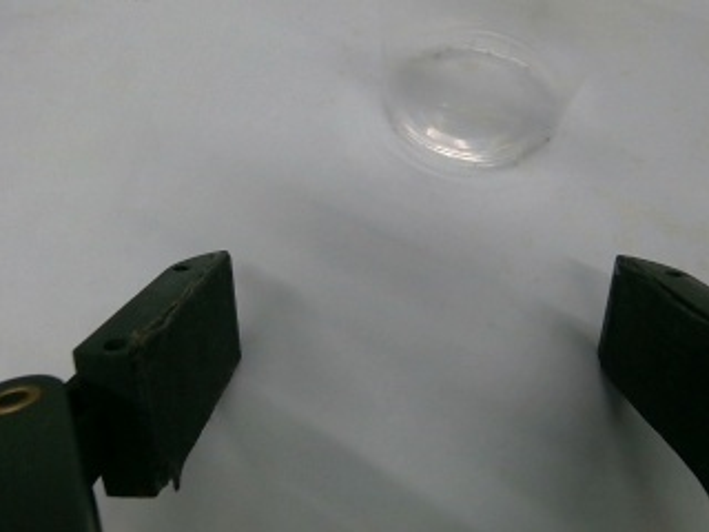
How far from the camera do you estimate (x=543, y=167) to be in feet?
0.40

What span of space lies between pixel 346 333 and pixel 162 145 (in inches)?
2.84

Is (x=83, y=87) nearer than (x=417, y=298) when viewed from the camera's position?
No

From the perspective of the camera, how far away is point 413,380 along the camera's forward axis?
0.10 m

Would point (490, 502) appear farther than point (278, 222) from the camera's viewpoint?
No

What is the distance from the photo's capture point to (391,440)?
93 mm

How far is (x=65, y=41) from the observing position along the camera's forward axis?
5.89 inches

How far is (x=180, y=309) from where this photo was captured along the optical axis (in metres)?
0.07

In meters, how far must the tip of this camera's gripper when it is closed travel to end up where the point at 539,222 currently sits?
0.04

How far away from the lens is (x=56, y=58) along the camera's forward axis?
146mm

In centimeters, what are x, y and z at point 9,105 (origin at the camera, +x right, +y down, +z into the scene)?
(-9.5, -4.4, 13.8)

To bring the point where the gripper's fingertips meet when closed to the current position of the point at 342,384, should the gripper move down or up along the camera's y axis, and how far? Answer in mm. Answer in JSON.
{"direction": "down", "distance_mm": 18}

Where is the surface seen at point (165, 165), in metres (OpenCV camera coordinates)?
(-0.048, -0.026, 0.126)

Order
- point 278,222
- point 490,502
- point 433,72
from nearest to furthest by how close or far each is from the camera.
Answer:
point 490,502, point 278,222, point 433,72

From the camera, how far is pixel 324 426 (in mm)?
95

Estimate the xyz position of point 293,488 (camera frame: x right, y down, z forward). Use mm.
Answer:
(-11, 41, 90)

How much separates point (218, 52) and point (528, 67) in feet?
0.30

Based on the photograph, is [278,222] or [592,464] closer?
[592,464]

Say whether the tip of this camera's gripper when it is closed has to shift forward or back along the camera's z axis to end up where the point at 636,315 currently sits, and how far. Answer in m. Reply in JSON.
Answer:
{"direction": "back", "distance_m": 0.034}

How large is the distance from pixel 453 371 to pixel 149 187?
0.09m

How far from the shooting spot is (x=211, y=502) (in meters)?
0.09

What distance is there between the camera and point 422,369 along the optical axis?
100mm

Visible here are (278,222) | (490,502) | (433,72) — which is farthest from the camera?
(433,72)

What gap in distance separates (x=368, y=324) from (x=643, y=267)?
0.05 meters

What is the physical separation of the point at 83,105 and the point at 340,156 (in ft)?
0.24

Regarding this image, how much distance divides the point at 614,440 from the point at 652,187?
0.07m

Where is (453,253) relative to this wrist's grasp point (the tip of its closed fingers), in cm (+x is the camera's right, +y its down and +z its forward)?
(0.8, -0.9, 0.0)
